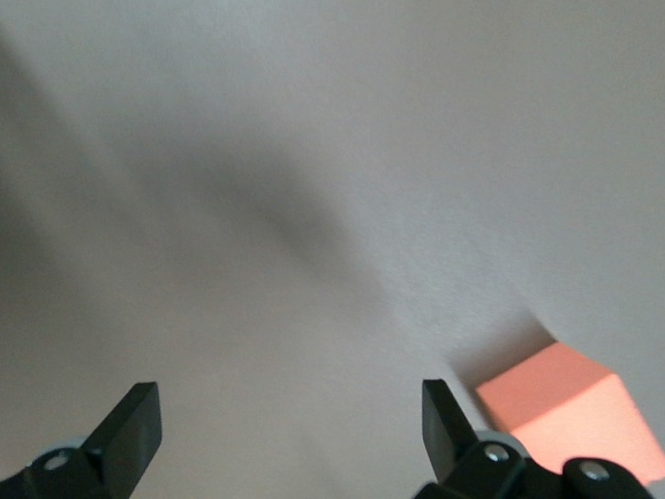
Question: What is the full left/right, up/down, forward/back move of the jaws toward the orange block at (x=558, y=401)? Roughly is fine. Spell it out.
Answer: fourteen centimetres right, then four centimetres down, then seven centimetres forward

